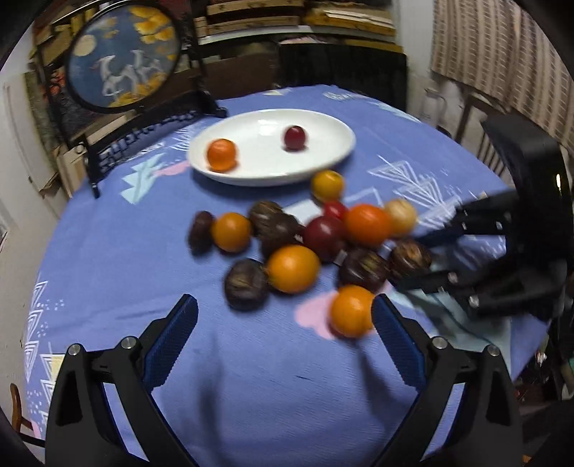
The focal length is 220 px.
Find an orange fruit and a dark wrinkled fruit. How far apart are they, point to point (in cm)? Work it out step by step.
Orange fruit: at (293, 266), depth ≈ 15.9 cm
Dark wrinkled fruit: at (246, 286), depth ≈ 16.3 cm
Offset across the image ≈ 3.9 cm
Depth offset = 16.3 − 15.9 = 0.4 cm
Straight-line distance = √(offset across the image² + depth offset²) = √(3.9² + 0.4²) = 3.9 cm
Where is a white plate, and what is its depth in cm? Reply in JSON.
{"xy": [264, 164], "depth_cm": 30.1}
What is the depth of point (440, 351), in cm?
5.8
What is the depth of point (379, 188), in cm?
25.9
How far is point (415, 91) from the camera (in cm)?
113.6
